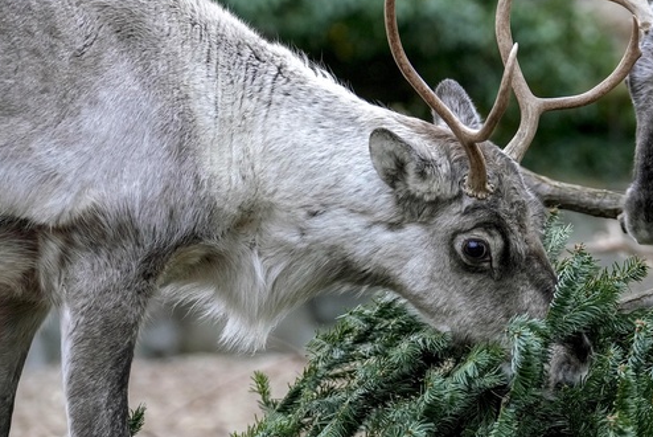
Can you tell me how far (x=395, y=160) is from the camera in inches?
333

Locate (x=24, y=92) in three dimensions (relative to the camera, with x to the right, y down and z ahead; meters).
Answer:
(-0.88, -0.37, 8.26)

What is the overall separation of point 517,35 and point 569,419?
15.6m

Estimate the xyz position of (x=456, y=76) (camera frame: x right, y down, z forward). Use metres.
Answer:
(1.08, -1.18, 23.34)

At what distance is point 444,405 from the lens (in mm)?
7587

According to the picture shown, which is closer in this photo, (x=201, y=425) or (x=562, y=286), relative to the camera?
(x=562, y=286)

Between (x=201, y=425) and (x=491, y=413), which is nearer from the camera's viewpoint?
(x=491, y=413)

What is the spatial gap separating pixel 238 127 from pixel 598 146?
16478mm

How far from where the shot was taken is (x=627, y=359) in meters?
7.57

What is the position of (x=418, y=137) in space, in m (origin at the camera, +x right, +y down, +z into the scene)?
(0.29, -0.25, 8.76)

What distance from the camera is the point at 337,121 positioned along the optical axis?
8.92 metres

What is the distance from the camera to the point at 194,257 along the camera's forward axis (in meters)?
8.71

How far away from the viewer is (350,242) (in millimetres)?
8756

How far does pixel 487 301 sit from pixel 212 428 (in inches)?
374

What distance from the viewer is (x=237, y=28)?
30.3 feet

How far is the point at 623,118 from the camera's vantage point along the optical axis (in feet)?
82.3

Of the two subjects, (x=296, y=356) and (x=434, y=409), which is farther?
(x=296, y=356)

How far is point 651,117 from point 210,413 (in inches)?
361

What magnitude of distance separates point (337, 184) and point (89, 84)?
861 mm

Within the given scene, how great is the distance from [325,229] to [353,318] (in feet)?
0.95

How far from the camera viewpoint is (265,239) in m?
8.77
